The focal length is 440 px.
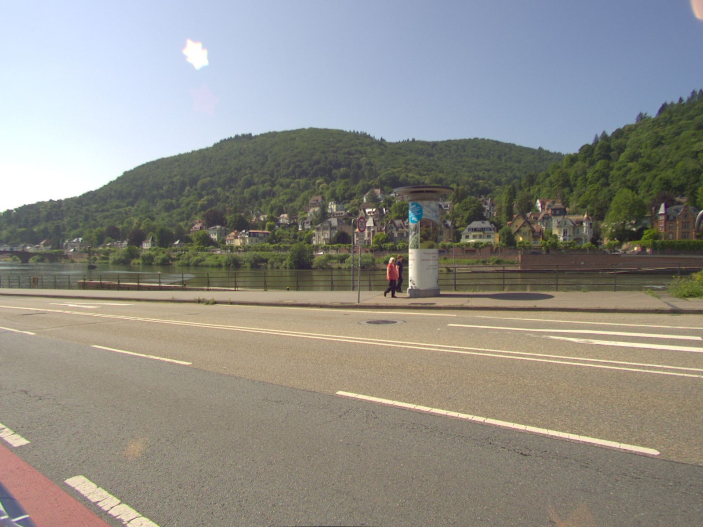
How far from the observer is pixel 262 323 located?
1213 cm

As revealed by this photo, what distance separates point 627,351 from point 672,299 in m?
8.46

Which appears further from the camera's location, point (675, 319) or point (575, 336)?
point (675, 319)

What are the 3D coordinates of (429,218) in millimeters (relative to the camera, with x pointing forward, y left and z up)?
(17358, -3034, 1741)

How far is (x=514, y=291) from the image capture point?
18005 millimetres

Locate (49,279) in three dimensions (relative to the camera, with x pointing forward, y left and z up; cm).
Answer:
(3243, 2303, -122)

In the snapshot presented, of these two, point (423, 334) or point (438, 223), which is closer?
point (423, 334)

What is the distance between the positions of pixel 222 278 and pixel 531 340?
62.0ft

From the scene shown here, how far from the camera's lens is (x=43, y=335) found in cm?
991

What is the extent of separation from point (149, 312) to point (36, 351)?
7.91 m

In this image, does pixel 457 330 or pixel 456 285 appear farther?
pixel 456 285

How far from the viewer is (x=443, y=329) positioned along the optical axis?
1030 cm

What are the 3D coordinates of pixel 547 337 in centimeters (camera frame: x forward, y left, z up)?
(903, -395, -145)

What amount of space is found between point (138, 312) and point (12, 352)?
8250mm

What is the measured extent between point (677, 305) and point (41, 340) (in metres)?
16.6

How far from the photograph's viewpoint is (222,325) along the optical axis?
11557mm

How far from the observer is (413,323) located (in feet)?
38.1

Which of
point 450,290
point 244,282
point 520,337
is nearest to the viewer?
point 520,337

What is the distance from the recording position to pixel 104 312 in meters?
15.8

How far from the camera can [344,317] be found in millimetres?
13213

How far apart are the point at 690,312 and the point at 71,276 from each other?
3495 cm

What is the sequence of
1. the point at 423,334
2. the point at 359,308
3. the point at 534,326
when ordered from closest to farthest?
the point at 423,334 < the point at 534,326 < the point at 359,308

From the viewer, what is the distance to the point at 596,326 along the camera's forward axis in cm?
1059
